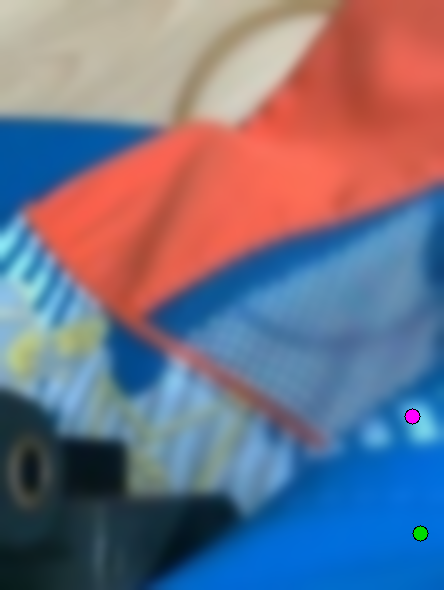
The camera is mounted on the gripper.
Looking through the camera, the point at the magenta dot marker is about 9 centimetres away.
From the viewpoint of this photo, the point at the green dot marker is 9 centimetres away.
